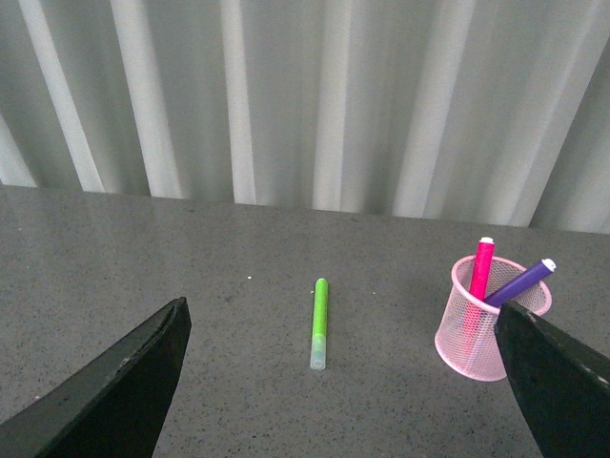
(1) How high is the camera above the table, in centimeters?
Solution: 32.1
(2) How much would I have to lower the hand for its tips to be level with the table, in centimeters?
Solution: 25.0
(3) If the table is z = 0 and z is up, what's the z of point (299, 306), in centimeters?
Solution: 0.0
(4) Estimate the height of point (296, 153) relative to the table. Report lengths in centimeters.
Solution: 8.8
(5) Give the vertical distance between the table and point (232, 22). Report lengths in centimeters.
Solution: 29.2
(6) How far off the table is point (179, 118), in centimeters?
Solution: 14.6
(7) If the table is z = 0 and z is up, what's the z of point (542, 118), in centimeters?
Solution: 19.0
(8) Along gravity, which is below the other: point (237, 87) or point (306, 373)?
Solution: point (306, 373)
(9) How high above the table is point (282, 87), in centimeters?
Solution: 20.4
